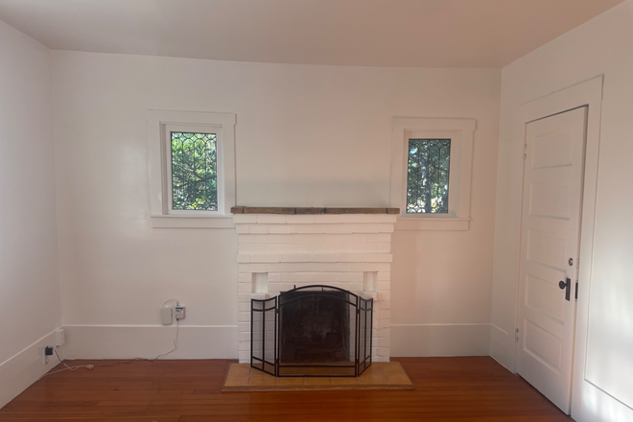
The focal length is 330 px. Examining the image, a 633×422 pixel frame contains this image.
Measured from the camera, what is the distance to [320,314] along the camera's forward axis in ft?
8.93

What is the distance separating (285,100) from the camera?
2.91 m

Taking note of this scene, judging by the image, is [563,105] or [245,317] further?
[245,317]

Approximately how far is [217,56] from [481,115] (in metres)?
2.39

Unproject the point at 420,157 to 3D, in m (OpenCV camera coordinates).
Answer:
(0.98, -0.50, 3.10)

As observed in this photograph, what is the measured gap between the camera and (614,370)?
1.95 m

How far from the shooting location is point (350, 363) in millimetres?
2701

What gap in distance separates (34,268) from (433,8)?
11.2 feet

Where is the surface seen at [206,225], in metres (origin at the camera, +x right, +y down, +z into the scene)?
(-0.98, 0.13, 2.92)

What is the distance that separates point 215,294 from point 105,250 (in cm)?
103

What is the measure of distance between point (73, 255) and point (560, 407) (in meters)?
4.02

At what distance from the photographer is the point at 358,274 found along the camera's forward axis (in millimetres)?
2881

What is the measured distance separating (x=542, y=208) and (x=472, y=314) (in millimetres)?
1192

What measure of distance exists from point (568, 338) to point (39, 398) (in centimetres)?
378

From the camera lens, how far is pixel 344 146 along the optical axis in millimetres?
2961

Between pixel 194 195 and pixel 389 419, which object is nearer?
pixel 389 419

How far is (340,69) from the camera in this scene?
291 centimetres

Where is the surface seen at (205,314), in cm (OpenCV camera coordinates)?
(-101, 94, 298)

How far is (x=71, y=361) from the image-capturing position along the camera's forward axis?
288 cm

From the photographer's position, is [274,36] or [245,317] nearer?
[274,36]

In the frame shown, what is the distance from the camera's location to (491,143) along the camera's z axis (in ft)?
9.89
